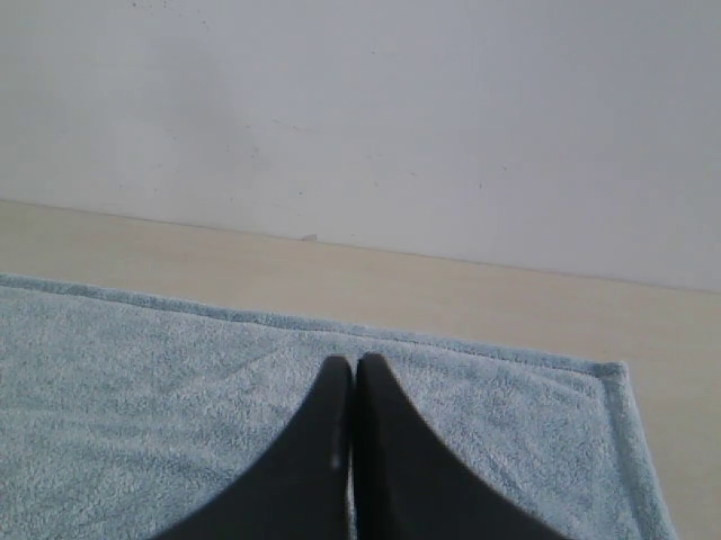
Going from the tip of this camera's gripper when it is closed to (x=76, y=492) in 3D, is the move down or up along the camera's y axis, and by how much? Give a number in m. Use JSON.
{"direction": "down", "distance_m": 0.119}

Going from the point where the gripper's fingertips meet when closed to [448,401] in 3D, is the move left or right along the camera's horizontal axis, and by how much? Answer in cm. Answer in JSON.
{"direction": "right", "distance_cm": 7.3}

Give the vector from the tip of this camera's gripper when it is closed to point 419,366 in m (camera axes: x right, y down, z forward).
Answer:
(0.054, 0.072, 0.368)

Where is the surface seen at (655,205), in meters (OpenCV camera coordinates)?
(0.315, -0.045, 0.597)

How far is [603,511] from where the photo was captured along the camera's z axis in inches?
14.20

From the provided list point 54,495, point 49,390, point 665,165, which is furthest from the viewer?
point 665,165

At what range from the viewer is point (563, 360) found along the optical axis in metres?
0.505

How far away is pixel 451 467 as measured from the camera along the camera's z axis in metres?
0.075

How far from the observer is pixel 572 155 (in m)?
0.583

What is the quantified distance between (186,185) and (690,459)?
22.85 inches

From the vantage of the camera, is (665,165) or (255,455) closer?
(255,455)

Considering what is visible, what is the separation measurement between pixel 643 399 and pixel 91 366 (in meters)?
0.463

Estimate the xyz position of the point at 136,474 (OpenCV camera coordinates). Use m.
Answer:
(-0.143, 0.146, 0.360)

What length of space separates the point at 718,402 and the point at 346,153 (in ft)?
1.385

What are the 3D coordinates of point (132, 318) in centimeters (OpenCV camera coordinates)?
(-21.3, 6.7, 52.5)

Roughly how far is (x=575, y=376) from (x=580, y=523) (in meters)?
0.157

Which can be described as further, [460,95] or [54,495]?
[460,95]

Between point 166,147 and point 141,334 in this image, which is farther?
point 166,147

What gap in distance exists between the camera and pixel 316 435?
0.271ft

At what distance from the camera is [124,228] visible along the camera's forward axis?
27.92 inches

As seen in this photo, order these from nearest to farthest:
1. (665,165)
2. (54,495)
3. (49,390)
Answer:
(54,495)
(49,390)
(665,165)

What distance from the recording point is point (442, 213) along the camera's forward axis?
64.3 centimetres

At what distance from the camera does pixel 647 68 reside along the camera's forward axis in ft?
1.731

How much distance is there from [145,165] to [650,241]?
59.3cm

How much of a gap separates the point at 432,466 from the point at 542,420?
39.5 cm

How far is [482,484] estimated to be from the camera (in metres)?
0.072

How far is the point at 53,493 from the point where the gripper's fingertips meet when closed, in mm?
314
